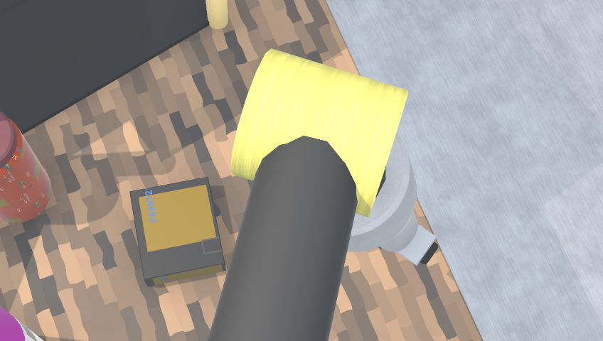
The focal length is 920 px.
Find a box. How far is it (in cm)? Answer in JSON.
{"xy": [177, 231], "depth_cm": 82.5}
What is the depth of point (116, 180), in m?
0.867
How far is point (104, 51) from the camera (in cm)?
90.7
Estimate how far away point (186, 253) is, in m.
0.818
